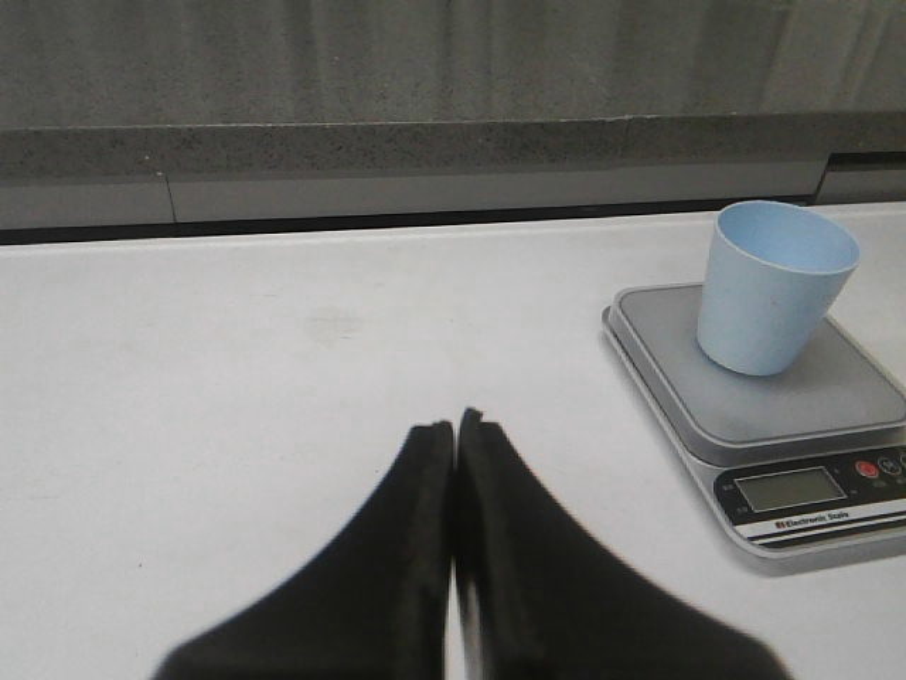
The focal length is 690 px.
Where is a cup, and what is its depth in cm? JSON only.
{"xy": [753, 262], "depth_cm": 36.5}
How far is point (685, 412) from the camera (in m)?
0.39
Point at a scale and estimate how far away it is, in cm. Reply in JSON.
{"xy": [794, 454], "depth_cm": 38.4}
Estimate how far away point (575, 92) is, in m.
0.61
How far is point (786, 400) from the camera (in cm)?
40.1
